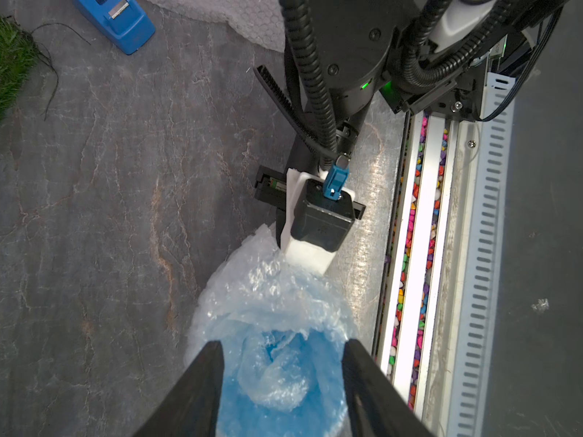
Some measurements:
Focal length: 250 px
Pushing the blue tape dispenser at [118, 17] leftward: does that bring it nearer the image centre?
No
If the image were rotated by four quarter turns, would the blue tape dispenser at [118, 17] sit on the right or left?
Left
